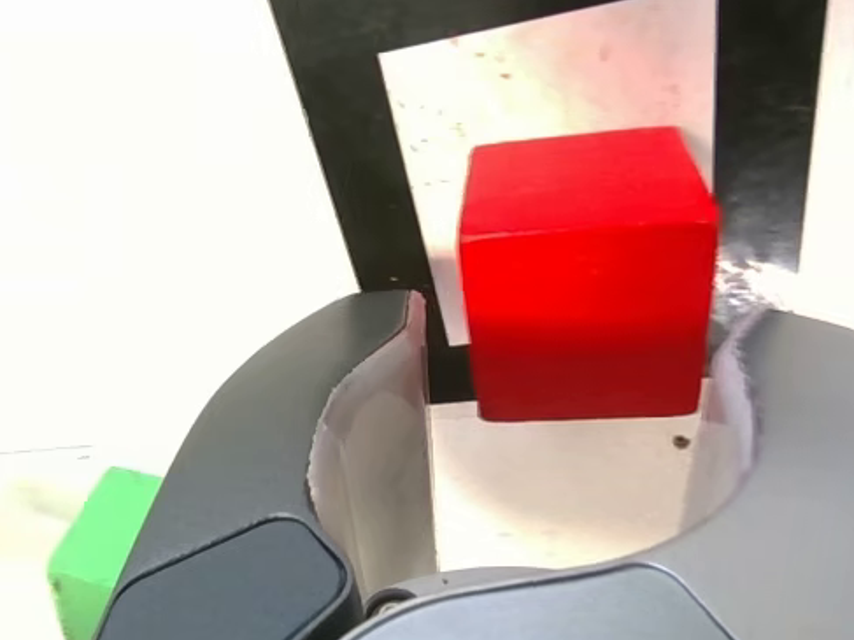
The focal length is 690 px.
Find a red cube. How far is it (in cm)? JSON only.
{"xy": [586, 230], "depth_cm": 10.5}
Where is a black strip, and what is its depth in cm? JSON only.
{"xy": [348, 6], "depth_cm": 12.6}
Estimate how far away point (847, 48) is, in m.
0.12
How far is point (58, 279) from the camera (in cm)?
17.3
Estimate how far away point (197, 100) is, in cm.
14.0
